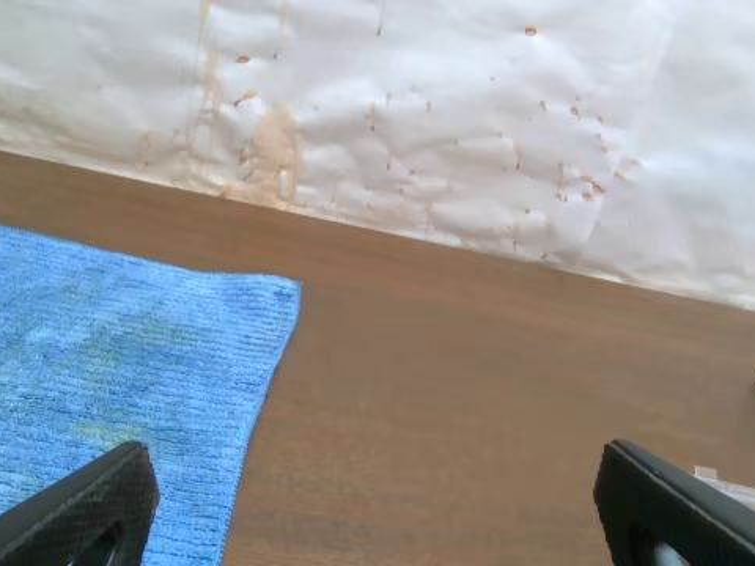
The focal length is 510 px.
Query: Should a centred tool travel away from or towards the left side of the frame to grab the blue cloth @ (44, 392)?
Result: towards
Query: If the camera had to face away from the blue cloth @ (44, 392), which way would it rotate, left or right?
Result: right
